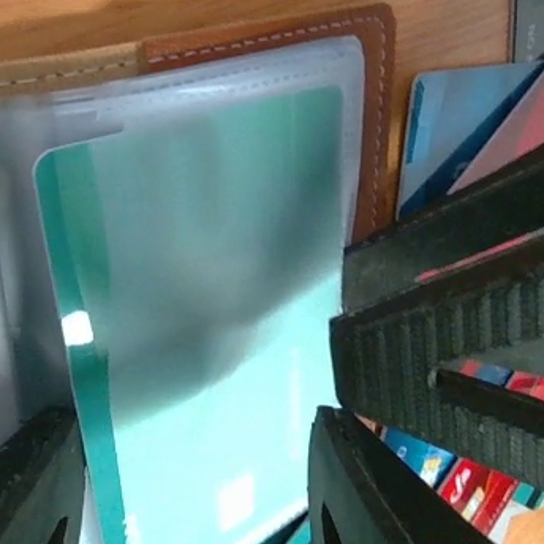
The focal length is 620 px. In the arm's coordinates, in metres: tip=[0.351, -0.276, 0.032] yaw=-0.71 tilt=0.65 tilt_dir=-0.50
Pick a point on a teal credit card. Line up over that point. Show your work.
Teal credit card: pixel (198, 321)
Spot straight below the gripper: (153, 401)
Gap right in the picture ≈ 0.009 m
Gap up in the picture ≈ 0.012 m
Picture right, in the arm's axes = (cos(yaw), sin(yaw)) = (cos(-0.71), sin(-0.71)) = (0.758, -0.652)
Picture up, in the arm's axes = (-sin(yaw), cos(yaw)) = (0.652, 0.758)
Move = gap right × picture right + gap up × picture up = 0.009 × (0.758, -0.652) + 0.012 × (0.652, 0.758) = (0.015, 0.003) m
New position = tip + move = (0.351, -0.276) + (0.015, 0.003) = (0.366, -0.273) m
Length of the move = √(0.015² + 0.003²) = 0.015 m
Lined up before moving (within 0.02 m)? 0.015 < 0.02, so yes
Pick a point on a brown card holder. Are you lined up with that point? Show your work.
Brown card holder: pixel (375, 84)
Spot straight below the gripper: (153, 401)
Gap right in the picture ≈ 0.054 m
Gap up in the picture ≈ 0.049 m
Picture right, in the arm's axes = (cos(yaw), sin(yaw)) = (cos(-0.71), sin(-0.71)) = (0.758, -0.652)
Picture up, in the arm's axes = (-sin(yaw), cos(yaw)) = (0.652, 0.758)
Move = gap right × picture right + gap up × picture up = 0.054 × (0.758, -0.652) + 0.049 × (0.652, 0.758) = (0.073, 0.002) m
New position = tip + move = (0.351, -0.276) + (0.073, 0.002) = (0.424, -0.274) m
Length of the move = √(0.073² + 0.002²) = 0.073 m
Lined up (within 0.02 m)? 0.073 ≥ 0.02, so no
